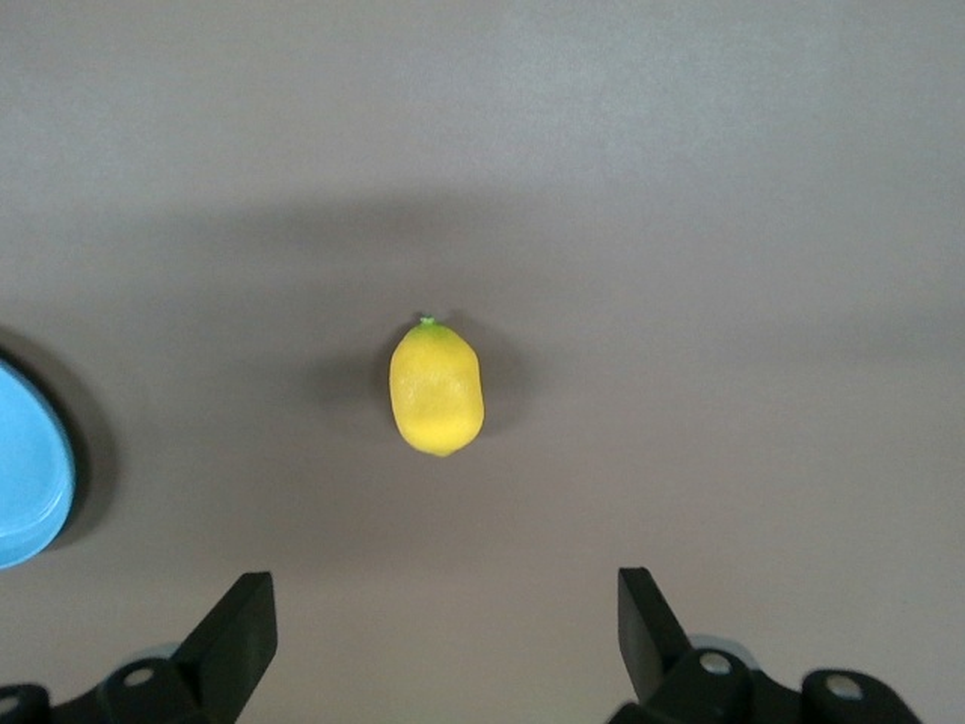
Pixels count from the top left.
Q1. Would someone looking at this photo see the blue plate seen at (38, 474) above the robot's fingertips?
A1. yes

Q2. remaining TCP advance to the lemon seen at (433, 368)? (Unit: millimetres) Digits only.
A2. 207

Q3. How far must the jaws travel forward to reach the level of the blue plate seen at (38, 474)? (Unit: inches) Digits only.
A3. 10

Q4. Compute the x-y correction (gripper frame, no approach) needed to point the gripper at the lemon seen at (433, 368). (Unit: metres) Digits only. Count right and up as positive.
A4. [-0.02, 0.03]

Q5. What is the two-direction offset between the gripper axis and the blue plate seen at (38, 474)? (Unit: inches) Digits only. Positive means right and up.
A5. [-13, -2]

